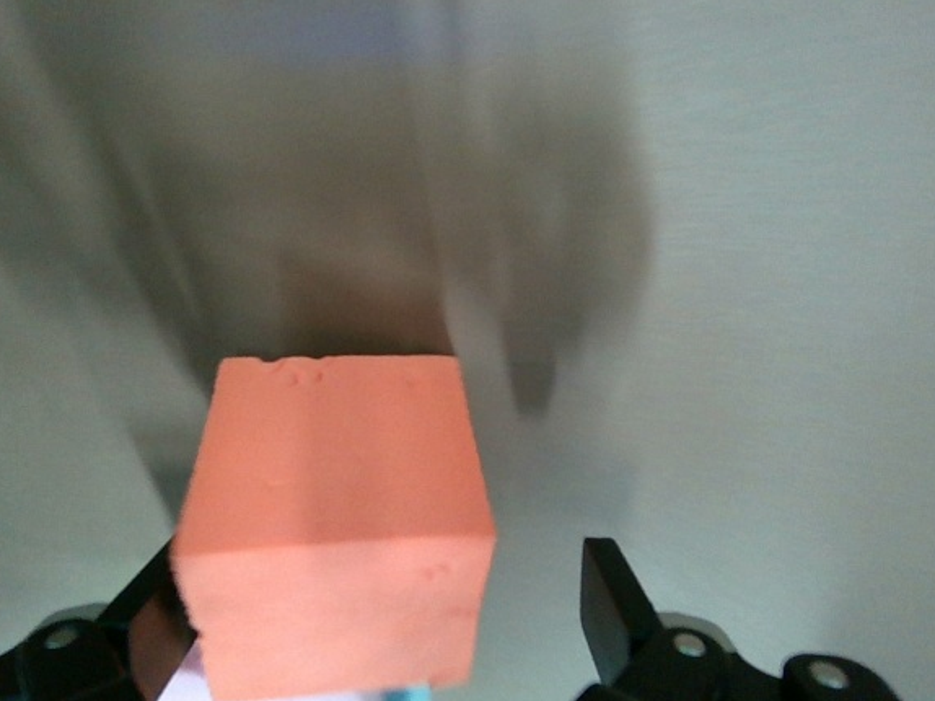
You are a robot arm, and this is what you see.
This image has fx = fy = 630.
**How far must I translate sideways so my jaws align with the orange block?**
0.008 m to the left

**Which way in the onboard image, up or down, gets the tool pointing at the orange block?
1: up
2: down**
1

